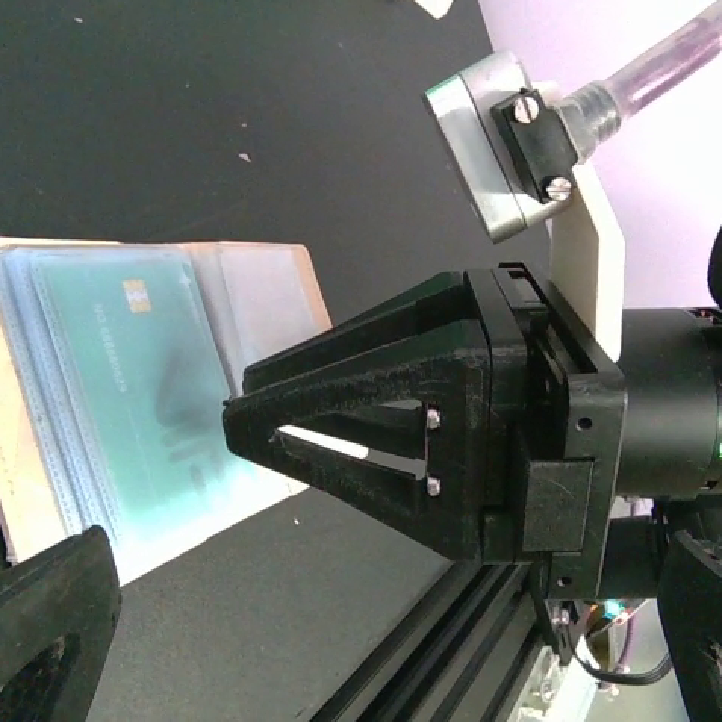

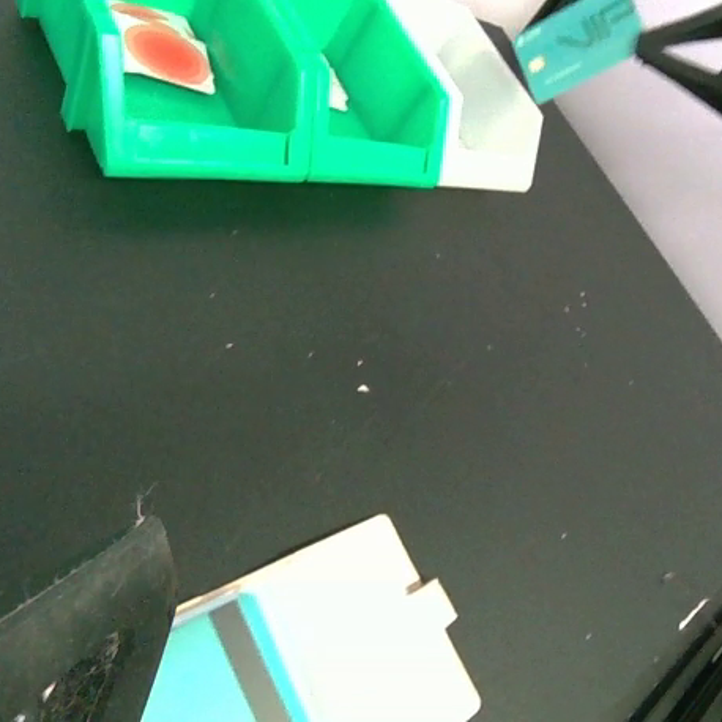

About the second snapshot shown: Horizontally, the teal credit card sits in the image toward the right.
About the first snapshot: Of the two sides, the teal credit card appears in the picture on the left.
